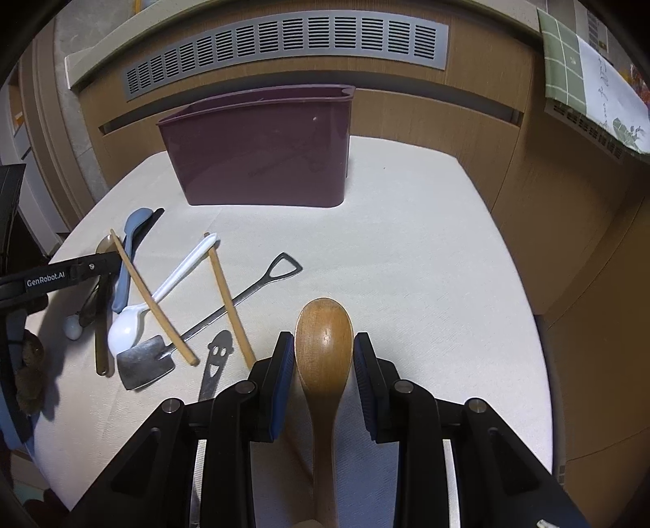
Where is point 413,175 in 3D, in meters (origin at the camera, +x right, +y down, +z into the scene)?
(0.111, -0.123, 0.277)

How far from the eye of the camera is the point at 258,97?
21.1cm

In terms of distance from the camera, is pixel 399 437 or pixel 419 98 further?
pixel 419 98

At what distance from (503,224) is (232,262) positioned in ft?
1.648

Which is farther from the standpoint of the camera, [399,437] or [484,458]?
[399,437]

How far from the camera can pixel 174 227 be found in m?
0.223

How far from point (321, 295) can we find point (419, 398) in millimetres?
105

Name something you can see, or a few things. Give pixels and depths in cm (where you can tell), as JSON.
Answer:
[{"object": "maroon utensil holder", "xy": [264, 150], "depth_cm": 18.9}, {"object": "vent grille", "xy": [284, 44]}, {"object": "shovel-shaped spoon", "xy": [211, 320], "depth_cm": 15.5}, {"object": "wooden spoon", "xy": [323, 345], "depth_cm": 11.4}, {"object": "white spoon", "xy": [162, 292], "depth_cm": 16.8}, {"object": "table", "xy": [426, 263], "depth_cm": 18.4}]

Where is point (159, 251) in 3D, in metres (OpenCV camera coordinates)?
(-0.156, -0.023, 0.201)

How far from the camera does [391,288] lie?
0.558 ft

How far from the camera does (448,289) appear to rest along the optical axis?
6.61 inches

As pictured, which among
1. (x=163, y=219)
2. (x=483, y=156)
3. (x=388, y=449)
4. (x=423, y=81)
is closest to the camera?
(x=388, y=449)

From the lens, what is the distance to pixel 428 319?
153mm

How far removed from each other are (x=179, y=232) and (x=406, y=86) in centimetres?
36.4

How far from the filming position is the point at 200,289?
0.172 m

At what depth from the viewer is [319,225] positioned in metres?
0.215

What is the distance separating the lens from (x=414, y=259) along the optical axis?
18.8cm

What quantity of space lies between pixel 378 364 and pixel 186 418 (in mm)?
76
